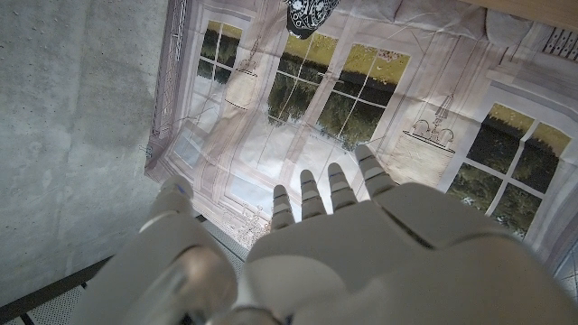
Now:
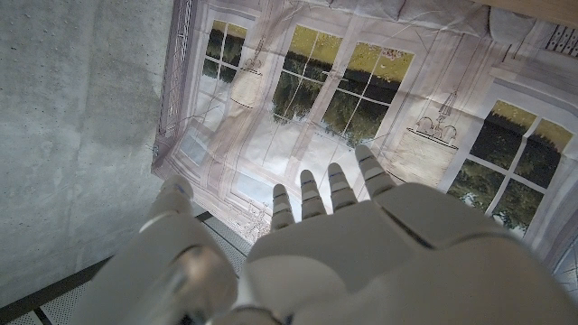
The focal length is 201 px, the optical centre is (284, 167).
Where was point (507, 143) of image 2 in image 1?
[504, 146]
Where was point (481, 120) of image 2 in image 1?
[478, 123]
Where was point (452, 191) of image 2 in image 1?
[448, 196]
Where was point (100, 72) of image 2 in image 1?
[92, 72]
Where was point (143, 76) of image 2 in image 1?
[136, 76]
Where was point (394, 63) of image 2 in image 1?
[390, 65]
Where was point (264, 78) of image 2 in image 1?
[259, 79]
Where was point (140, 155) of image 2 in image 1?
[133, 157]
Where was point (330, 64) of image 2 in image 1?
[325, 66]
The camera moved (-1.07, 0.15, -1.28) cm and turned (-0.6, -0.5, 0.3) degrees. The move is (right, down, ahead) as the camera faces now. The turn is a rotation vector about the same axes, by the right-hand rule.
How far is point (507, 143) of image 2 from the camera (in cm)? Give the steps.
In image 1: (504, 146)
Lens distortion: small
Corrected for the turn = (504, 146) rotated by (0.6, 0.5, -0.3) degrees = (508, 142)
Disparity in x = 508 - 507 = 1 px, too small to triangulate
Depth by eye ≈ 43.6 cm
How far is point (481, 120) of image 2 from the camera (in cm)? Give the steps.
In image 1: (478, 123)
Lens distortion: small
Corrected for the turn = (478, 123) rotated by (0.6, 0.5, -0.3) degrees = (482, 119)
Disparity in x = 482 - 481 = 1 px, too small to triangulate
Depth by eye ≈ 44.5 cm
